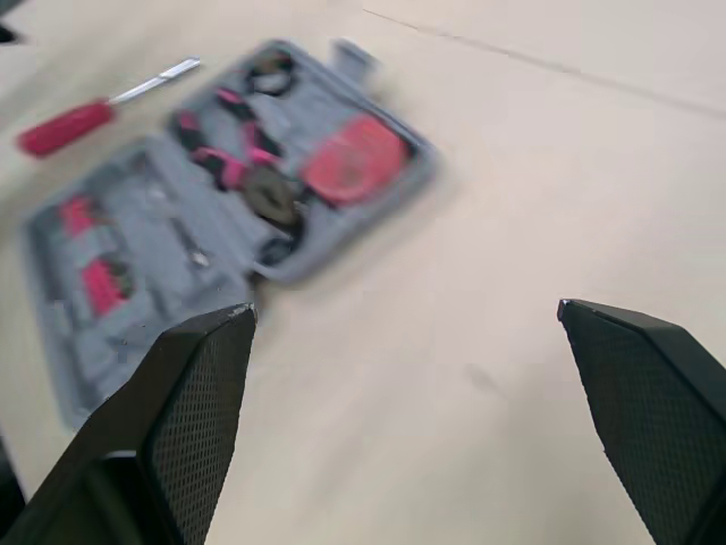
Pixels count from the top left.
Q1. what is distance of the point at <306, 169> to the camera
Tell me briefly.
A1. Roughly 26.4 cm from the viewpoint.

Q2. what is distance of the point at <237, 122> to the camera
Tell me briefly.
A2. Roughly 31.9 cm from the viewpoint.

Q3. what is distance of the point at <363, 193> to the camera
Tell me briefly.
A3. Roughly 24.4 cm from the viewpoint.

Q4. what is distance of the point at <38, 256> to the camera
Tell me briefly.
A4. Roughly 30.3 cm from the viewpoint.

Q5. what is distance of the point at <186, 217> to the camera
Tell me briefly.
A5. Roughly 28.2 cm from the viewpoint.

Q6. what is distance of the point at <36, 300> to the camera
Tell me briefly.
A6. Roughly 27.8 cm from the viewpoint.

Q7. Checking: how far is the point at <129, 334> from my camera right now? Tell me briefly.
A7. Close to 25.2 cm.

